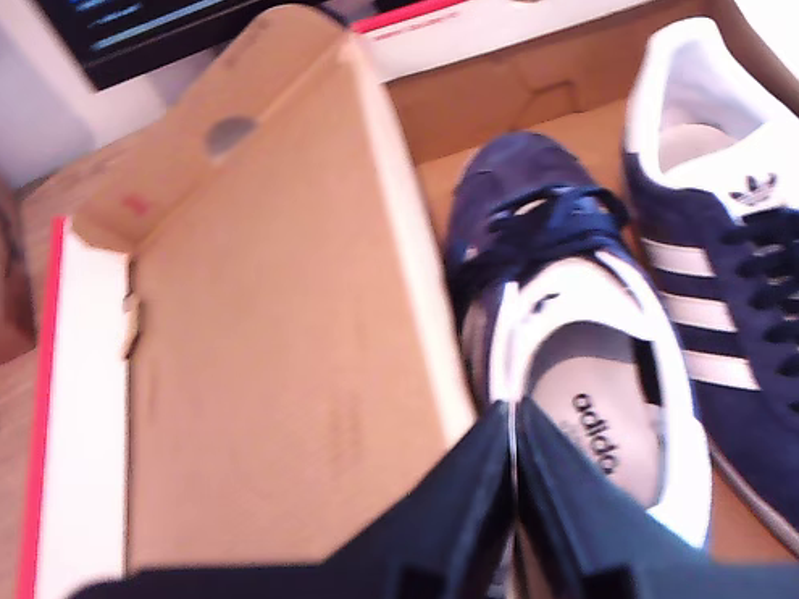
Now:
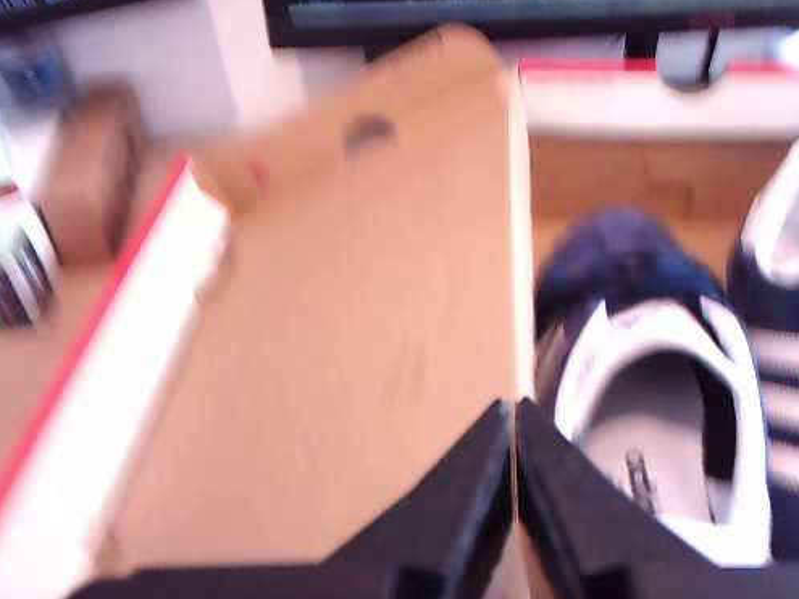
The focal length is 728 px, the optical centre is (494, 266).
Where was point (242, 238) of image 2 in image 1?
[151, 284]
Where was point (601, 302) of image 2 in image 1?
[507, 282]
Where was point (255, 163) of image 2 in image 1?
[133, 199]
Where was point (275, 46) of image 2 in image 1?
[99, 88]
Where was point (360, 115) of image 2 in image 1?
[216, 122]
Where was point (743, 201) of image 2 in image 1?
[626, 80]
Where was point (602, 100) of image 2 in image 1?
[455, 35]
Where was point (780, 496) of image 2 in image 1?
[714, 402]
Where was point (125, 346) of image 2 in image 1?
[80, 451]
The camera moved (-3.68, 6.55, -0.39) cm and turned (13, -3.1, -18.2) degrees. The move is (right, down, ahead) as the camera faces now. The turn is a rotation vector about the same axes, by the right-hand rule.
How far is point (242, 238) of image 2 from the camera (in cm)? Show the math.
In image 1: (151, 284)
Lens distortion: small
Corrected for the turn = (151, 284) rotated by (-13, 3.1, 18.2) degrees = (178, 345)
Disparity in y = 345 - 238 = 107 px
Pixels from centre = 345 - 266 = 79 px
Depth = (focal length × move down - pixels from centre × move ahead) / disparity = (728 × 6.55 - 79 × (-0.39)) / 107 = (4768.4 - (-30.81)) / 107 = 4799.21 / 107 = 44.9 cm
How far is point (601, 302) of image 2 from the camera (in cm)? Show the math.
In image 1: (507, 282)
Lens distortion: small
Corrected for the turn = (507, 282) rotated by (-13, 3.1, 18.2) degrees = (514, 458)
Disparity in y = 458 - 302 = 156 px
Pixels from centre = 458 - 266 = 192 px
Depth = (focal length × move down - pixels from centre × move ahead) / disparity = (728 × 6.55 - 192 × (-0.39)) / 156 = (4768.4 - (-74.88)) / 156 = 4843.28 / 156 = 31.0 cm
